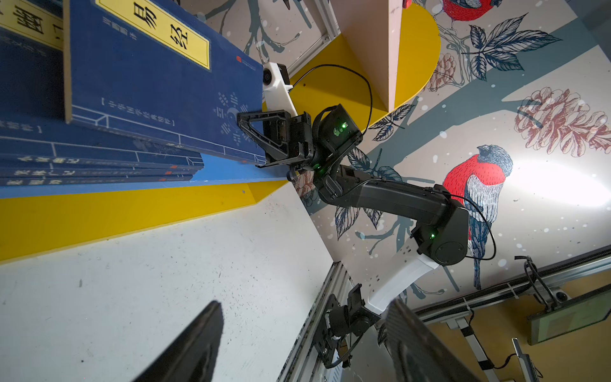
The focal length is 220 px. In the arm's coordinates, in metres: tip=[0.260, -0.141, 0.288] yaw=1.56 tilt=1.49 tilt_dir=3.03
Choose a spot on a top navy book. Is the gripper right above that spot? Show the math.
Top navy book: pixel (162, 82)
Spot straight below the gripper: below the picture
Offset right in the picture ≈ -0.122 m
Offset up in the picture ≈ 0.145 m
Picture right, in the arm's axes = (cos(yaw), sin(yaw)) = (cos(1.56), sin(1.56)) = (0.011, 1.000)
Picture up, in the arm's axes = (-sin(yaw), cos(yaw)) = (-1.000, 0.011)
Move = offset right × picture right + offset up × picture up = -0.122 × (0.011, 1.000) + 0.145 × (-1.000, 0.011) = (-0.146, -0.120) m
Goal = tip + move = (0.260, -0.141) + (-0.146, -0.120) = (0.114, -0.261) m
Distance to move = √((-0.146)² + (-0.120)²) = 0.189 m
Lined up (within 0.02 m)? 0.189 ≥ 0.02, so no
